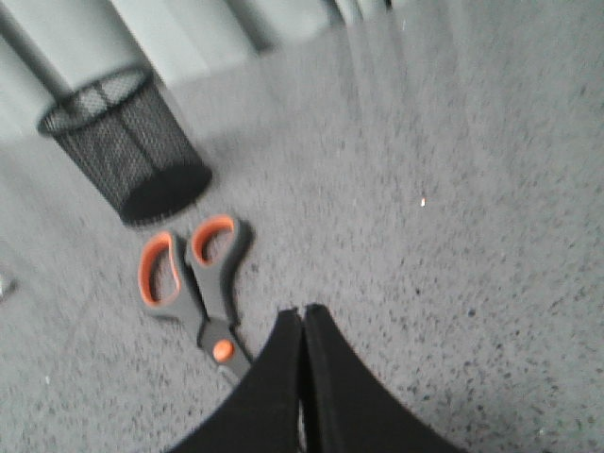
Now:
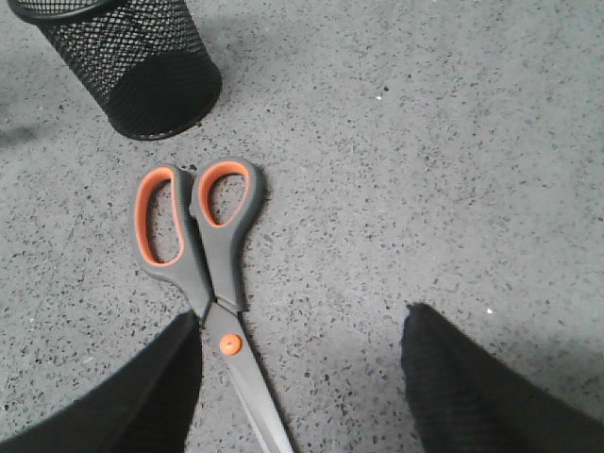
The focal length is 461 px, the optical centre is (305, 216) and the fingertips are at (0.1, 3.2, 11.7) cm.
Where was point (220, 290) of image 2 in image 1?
[212, 310]
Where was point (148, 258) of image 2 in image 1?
[149, 301]
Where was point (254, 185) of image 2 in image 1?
[238, 230]
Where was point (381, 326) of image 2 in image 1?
[359, 308]
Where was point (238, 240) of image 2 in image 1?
[227, 271]
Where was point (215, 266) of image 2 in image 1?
[207, 293]
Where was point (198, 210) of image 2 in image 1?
[192, 257]
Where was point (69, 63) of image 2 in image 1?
[84, 169]
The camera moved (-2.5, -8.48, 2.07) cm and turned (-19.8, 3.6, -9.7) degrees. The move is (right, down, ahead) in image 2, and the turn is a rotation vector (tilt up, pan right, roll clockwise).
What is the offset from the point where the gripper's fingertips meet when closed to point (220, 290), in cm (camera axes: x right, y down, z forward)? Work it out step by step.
In image 1: (212, 310)
Lens distortion: small
Corrected for the turn = (212, 310) rotated by (19.8, -3.6, 9.7) degrees = (181, 130)
Disparity in y = 130 - 290 = -160 px
Pixels from centre = 130 - 216 = -86 px
Depth = (focal length * move down - pixels from centre * move ahead) / disparity = (461 * (-8.48) - (-86) * 2.07) / (-160) = (-3909.28 - (-178.02)) / (-160) = -3731.26 / (-160) = 23.3 cm
Right of the camera = (x - centre x) * depth / focal length = (220 - 305) * 23.3 / 461 = -4.3 cm
Down from the camera = (y - centre y) * depth / focal length = (290 - 216) * 23.3 / 461 = 3.7 cm
From the fingertips = (right, down, depth) - fingertips = (-4.3, 3.7, 23.3) - (0.1, 3.2, 11.7) = (-4.4, 0.5, 11.6) cm
Between the fingers? no
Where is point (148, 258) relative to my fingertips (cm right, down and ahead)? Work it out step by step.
In image 1: (149, 301)
Lens distortion: small
Corrected for the turn = (149, 301) rotated by (19.8, -3.6, 9.7) degrees = (116, 110)
Disparity in y = 110 - 258 = -148 px
Pixels from centre = 110 - 216 = -106 px
Depth = (focal length * move down - pixels from centre * move ahead) / disparity = (461 * (-8.48) - (-106) * 2.07) / (-148) = (-3909.28 - (-219.42)) / (-148) = -3689.86 / (-148) = 24.9 cm
Right of the camera = (x - centre x) * depth / focal length = (148 - 305) * 24.9 / 461 = -8.5 cm
Down from the camera = (y - centre y) * depth / focal length = (258 - 216) * 24.9 / 461 = 2.3 cm
From the fingertips = (right, down, depth) - fingertips = (-8.5, 2.3, 24.9) - (0.1, 3.2, 11.7) = (-8.6, -0.9, 13.2) cm
Between the fingers? no
